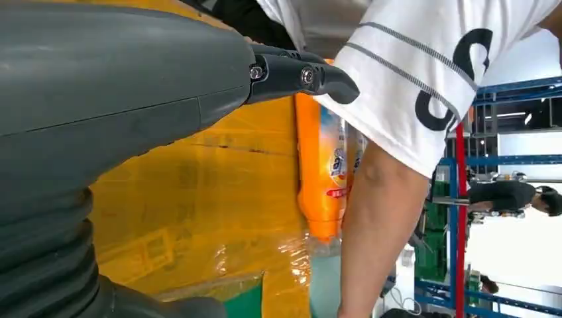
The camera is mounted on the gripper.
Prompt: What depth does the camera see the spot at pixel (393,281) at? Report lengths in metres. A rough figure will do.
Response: About 0.93 m.

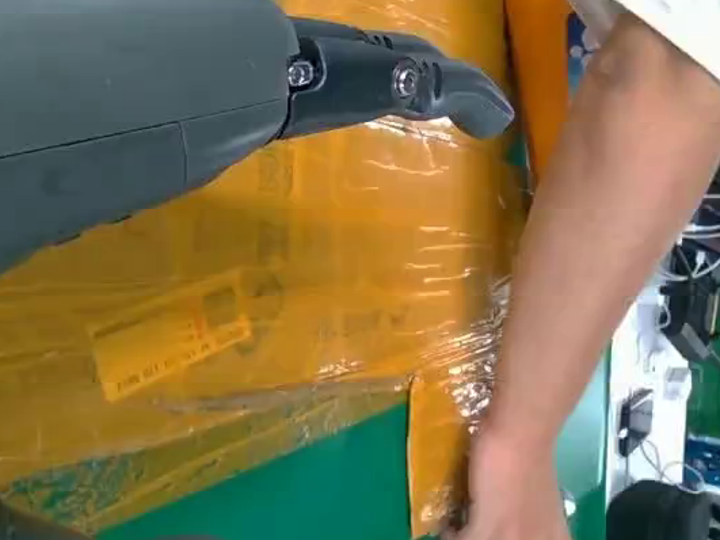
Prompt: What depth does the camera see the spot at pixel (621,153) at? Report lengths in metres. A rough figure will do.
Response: About 0.34 m.

